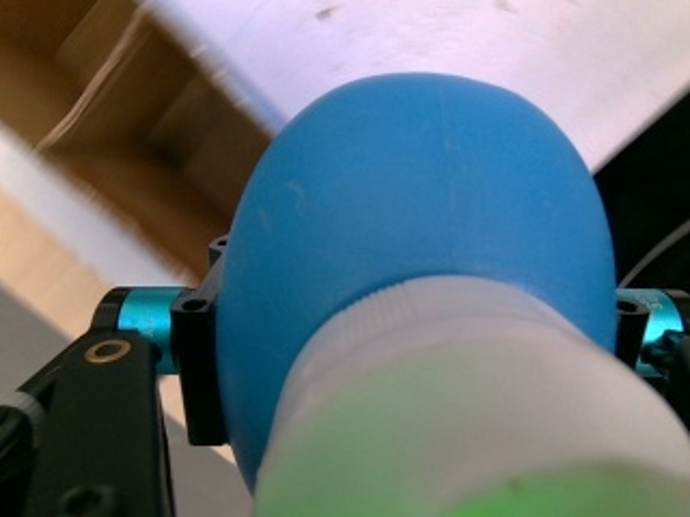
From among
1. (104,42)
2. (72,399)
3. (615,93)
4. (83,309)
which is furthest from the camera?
(83,309)

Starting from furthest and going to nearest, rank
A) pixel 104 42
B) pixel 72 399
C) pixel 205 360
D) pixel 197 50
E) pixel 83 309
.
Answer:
pixel 83 309 → pixel 104 42 → pixel 197 50 → pixel 205 360 → pixel 72 399

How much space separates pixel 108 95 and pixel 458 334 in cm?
26.0

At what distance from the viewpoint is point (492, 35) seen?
1.259 ft

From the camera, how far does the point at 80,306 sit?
1.462ft

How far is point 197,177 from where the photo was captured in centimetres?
39.9

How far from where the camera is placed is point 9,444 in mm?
76

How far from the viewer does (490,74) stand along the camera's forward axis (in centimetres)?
39.2

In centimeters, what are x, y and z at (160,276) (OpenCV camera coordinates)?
(-17.1, 1.7, 43.2)

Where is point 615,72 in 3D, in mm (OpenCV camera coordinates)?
(230, -159, 395)

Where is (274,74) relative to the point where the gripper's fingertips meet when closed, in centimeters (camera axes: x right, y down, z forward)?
(-6.8, -16.0, 27.3)

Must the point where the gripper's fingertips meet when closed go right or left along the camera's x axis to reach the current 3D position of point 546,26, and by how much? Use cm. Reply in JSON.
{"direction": "right", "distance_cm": 15.6}

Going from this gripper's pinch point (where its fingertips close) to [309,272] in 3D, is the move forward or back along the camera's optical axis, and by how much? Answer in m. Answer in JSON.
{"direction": "back", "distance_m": 0.028}

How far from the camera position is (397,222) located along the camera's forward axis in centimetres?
8.4

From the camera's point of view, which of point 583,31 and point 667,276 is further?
point 667,276

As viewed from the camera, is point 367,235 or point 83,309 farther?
point 83,309

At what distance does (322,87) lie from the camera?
390 mm

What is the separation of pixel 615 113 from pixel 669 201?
128 mm

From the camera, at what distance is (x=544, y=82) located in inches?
15.58

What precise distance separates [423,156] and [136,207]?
0.775 ft

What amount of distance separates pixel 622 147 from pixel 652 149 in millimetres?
50

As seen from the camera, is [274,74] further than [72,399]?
Yes

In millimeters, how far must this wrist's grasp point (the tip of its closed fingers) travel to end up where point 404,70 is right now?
323

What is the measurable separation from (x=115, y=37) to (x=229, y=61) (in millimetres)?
91

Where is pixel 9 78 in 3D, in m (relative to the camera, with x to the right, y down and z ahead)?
(-0.200, -0.108, 0.277)

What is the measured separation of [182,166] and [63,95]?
10.1 centimetres

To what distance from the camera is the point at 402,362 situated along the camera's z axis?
0.06m
